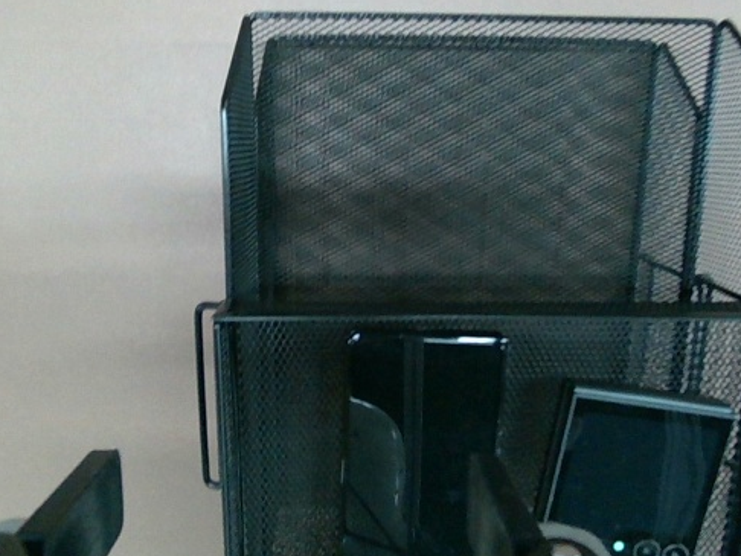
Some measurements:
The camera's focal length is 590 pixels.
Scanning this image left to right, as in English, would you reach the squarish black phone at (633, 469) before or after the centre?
after
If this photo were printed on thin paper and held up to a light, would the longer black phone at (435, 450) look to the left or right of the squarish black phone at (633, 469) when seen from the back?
right
